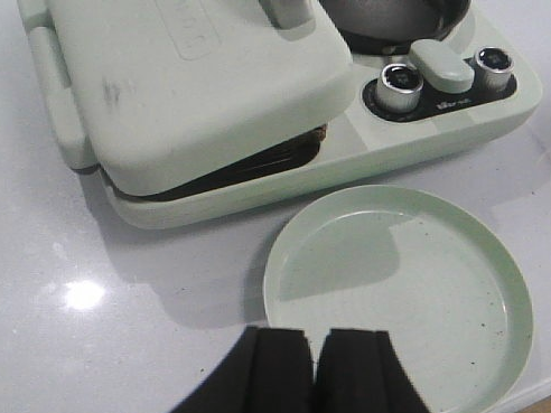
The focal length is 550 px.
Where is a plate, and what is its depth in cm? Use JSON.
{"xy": [395, 260], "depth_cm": 40.8}
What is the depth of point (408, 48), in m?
0.441
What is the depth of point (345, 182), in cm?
43.4
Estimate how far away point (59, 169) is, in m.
0.426
